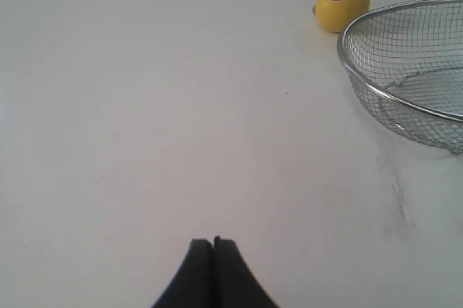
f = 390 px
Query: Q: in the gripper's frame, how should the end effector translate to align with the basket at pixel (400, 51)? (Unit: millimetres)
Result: Right by 191mm, up by 38mm
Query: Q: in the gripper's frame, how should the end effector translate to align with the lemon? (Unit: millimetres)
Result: Right by 148mm, up by 80mm
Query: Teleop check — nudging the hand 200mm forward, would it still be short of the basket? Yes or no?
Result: Yes
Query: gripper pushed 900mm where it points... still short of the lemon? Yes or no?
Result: No
